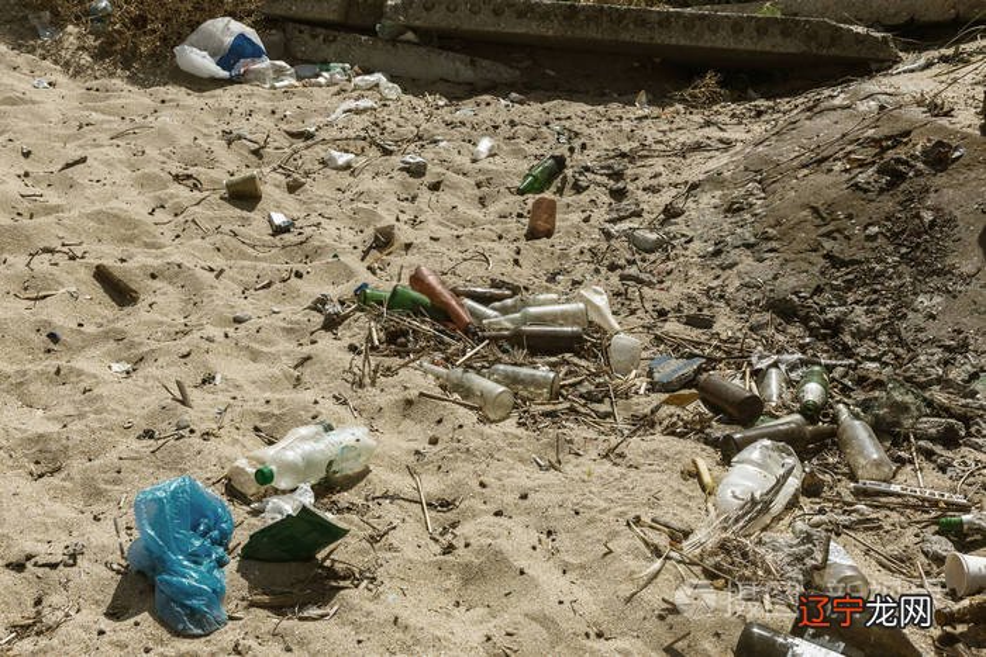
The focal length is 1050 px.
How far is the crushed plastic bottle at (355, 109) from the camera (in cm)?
627.0
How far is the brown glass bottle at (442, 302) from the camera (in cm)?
438.3
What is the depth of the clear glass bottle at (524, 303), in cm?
448.0
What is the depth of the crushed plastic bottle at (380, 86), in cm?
661.3
